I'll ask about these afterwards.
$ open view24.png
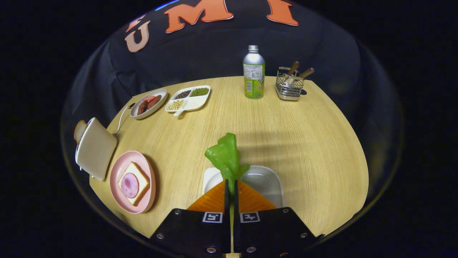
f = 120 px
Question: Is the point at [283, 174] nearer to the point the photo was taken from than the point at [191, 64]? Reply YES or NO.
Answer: YES

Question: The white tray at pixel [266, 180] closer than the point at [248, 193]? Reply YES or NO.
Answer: NO

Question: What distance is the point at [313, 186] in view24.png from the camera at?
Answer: It's 17.1 centimetres away.

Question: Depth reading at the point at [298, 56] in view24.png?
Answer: Close to 39.4 centimetres.

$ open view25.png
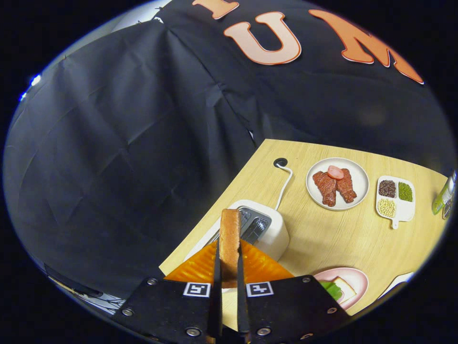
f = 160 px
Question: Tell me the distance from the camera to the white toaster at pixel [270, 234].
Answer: About 23.2 centimetres.

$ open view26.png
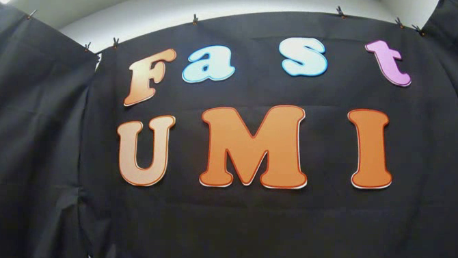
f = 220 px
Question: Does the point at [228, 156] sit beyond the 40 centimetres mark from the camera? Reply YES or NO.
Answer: YES

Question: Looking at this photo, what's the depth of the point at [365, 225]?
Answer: Roughly 58.3 centimetres from the viewpoint.

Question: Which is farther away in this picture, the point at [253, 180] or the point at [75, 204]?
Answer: The more distant is the point at [75, 204].

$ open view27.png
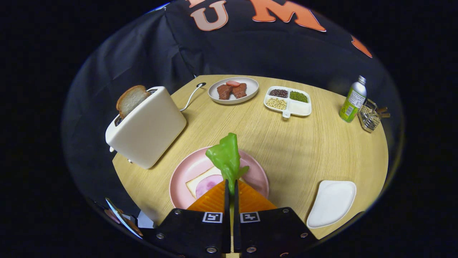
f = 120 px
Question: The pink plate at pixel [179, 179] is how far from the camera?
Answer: Estimated at 21.9 centimetres.

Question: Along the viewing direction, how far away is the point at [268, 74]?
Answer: The depth is 59.7 centimetres.

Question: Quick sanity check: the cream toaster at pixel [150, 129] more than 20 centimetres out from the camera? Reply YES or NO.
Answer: YES

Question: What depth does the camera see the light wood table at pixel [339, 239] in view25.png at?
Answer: Looks like 28.4 centimetres.

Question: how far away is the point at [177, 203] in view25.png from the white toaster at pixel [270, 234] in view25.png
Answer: About 71.5 centimetres.

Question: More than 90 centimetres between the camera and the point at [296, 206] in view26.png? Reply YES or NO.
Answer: NO

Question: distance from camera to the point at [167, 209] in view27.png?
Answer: It's about 19.7 centimetres away.

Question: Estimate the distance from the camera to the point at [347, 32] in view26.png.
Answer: The camera is 90.1 centimetres from the point at [347, 32] in view26.png.

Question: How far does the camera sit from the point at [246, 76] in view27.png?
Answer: It's 55.8 centimetres away.

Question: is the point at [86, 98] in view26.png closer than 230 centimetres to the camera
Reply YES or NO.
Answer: YES

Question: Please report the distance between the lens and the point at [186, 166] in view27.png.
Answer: I'd estimate 24.3 centimetres.

